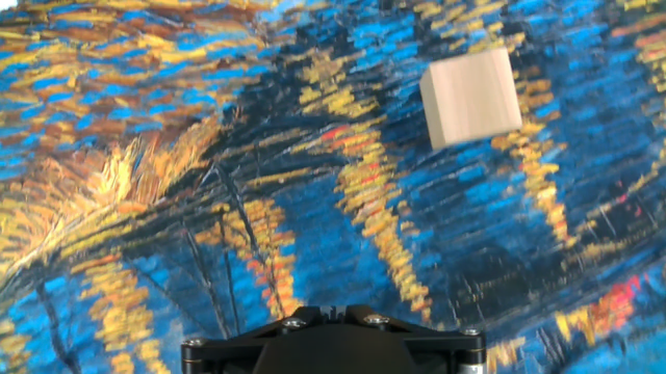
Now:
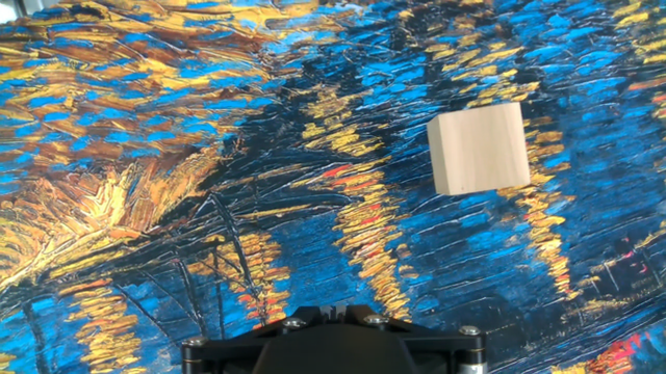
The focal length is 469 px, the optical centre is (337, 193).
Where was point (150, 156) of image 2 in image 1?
[153, 130]
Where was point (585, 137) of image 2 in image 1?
[573, 85]
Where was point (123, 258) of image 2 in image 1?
[131, 232]
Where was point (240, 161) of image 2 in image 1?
[241, 130]
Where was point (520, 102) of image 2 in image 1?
[508, 52]
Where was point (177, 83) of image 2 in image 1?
[175, 57]
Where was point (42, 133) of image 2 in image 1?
[47, 114]
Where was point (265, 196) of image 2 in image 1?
[267, 163]
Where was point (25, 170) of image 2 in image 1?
[32, 152]
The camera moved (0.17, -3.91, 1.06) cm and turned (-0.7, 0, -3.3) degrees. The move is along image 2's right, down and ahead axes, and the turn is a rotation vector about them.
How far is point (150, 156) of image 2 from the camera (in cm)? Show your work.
Same point in image 1: (153, 130)
Lens distortion: small
With the camera's turn undone = (153, 130) rotated by (0.7, 0, 3.3) degrees = (157, 114)
Shift in y = 114 - 156 = -42 px
Pixels from centre = 114 - 193 = -79 px
Depth = (focal length × move down - pixels from centre × move ahead) / shift = (469 × (-3.91) - (-79) × 1.06) / (-42) = (-1833.79 - (-83.74)) / (-42) = -1750.05 / (-42) = 41.7 cm
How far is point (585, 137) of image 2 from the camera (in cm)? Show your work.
Same point in image 1: (573, 85)
Lens distortion: small
With the camera's turn undone = (573, 85) rotated by (0.7, 0, 3.3) degrees = (580, 93)
Shift in y = 93 - 137 = -44 px
Pixels from centre = 93 - 193 = -100 px
Depth = (focal length × move down - pixels from centre × move ahead) / shift = (469 × (-3.91) - (-100) × 1.06) / (-44) = (-1833.79 - (-106)) / (-44) = -1727.79 / (-44) = 39.3 cm
